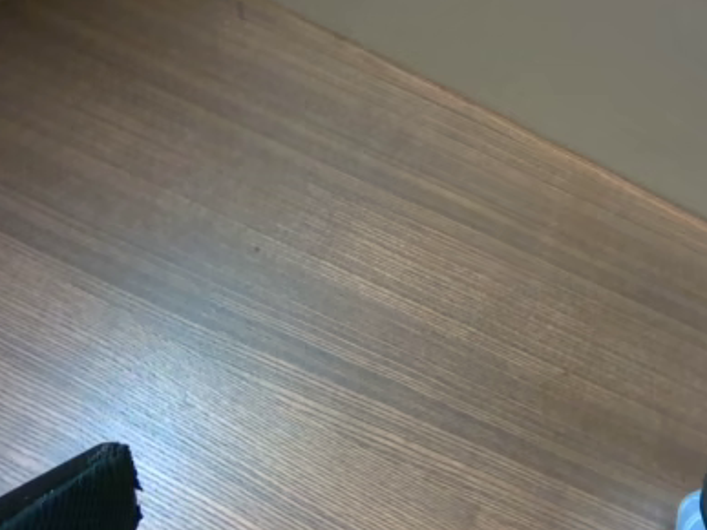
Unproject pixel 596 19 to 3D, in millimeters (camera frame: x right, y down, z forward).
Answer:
(160, -162, 373)

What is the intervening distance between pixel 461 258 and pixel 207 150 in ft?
0.639

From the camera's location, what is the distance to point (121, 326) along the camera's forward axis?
0.365 meters

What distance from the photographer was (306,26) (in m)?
0.505

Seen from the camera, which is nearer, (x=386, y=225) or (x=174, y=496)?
(x=174, y=496)

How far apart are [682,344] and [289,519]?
283mm

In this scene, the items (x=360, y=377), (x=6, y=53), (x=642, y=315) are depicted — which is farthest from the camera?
(x=6, y=53)

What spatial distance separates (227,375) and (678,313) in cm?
31.0

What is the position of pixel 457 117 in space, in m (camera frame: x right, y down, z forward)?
(0.084, -0.118, 0.471)

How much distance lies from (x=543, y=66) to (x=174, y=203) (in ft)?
0.909

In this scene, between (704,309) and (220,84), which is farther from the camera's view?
(220,84)

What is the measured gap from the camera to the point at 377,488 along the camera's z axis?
12.98 inches

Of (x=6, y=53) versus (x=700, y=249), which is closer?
(x=700, y=249)

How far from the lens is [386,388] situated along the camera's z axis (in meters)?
0.358

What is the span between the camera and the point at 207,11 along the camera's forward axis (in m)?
0.503

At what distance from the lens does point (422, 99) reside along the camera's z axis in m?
0.477

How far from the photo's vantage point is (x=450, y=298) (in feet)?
1.284

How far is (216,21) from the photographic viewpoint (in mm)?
499

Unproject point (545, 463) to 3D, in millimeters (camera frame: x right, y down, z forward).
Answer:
(115, 119, 343)

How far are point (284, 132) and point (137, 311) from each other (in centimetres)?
16.6

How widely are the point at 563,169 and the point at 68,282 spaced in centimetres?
35.6

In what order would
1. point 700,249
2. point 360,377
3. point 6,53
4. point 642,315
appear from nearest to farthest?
point 360,377, point 642,315, point 700,249, point 6,53

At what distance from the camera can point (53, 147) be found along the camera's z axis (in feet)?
1.391
